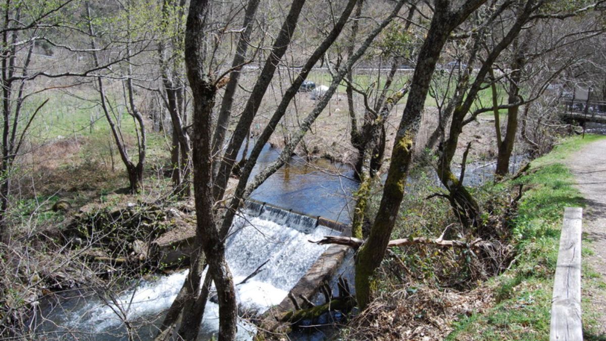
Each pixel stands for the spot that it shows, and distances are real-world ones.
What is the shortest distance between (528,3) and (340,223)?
6178 millimetres

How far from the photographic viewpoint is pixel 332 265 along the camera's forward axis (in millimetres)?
8633

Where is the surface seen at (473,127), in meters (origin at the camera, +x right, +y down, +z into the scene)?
(8.96, -2.28, 21.47)

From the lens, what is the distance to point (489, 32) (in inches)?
355

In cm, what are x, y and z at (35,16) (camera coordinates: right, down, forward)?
(-413, -237, 630)

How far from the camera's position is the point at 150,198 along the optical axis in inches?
420

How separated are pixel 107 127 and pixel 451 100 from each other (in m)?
16.5

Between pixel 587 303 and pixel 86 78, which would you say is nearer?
pixel 587 303

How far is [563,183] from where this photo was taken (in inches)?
346

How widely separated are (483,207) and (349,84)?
12.9ft

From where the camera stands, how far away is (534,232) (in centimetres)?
598

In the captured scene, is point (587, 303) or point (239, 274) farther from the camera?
point (239, 274)

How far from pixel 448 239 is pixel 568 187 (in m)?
3.49

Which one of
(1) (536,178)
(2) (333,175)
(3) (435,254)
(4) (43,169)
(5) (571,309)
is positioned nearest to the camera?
(5) (571,309)

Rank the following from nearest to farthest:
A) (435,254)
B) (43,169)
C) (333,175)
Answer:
1. (435,254)
2. (333,175)
3. (43,169)

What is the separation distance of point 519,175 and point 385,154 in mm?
8088

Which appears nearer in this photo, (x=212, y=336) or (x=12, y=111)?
(x=212, y=336)

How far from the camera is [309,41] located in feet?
35.2

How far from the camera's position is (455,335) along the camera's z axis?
430 cm

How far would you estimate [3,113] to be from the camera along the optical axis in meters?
8.75

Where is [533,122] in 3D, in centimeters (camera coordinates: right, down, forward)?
(861, -179, 1526)

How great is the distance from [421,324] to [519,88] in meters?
7.07

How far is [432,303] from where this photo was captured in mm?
5074
